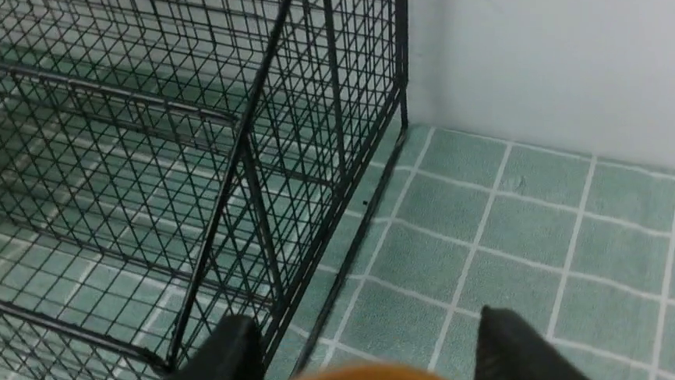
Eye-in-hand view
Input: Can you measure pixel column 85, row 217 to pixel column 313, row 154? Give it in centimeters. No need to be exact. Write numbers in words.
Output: fourteen centimetres
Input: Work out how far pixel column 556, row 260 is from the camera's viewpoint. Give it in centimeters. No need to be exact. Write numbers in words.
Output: thirty-six centimetres
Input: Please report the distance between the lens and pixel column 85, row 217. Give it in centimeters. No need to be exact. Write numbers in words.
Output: forty-two centimetres
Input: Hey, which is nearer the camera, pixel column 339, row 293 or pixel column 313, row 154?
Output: pixel column 339, row 293
